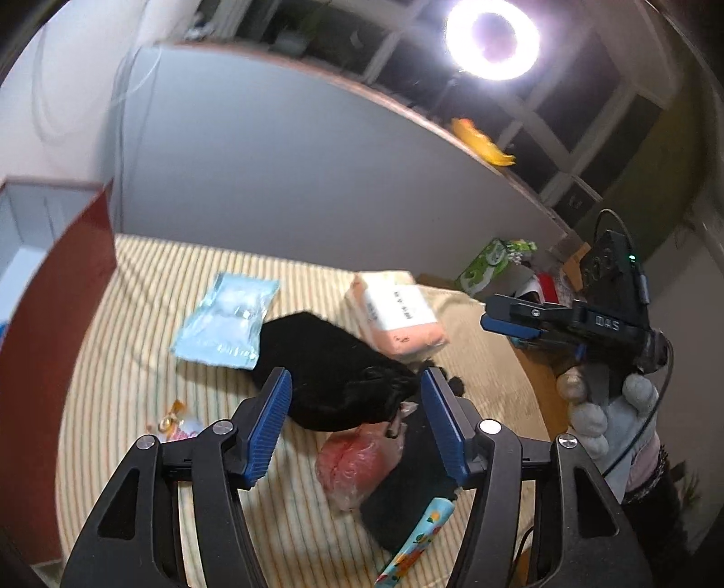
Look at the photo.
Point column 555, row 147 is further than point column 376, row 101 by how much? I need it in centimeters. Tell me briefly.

Roughly 83.0 centimetres.

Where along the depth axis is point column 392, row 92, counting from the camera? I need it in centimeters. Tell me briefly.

I'd estimate 101.3 centimetres.

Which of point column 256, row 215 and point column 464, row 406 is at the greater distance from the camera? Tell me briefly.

I'd go with point column 256, row 215.

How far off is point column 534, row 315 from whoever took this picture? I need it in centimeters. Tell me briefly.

Depth: 17.0 centimetres.

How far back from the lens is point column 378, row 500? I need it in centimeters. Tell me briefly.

Its depth is about 17.3 centimetres.

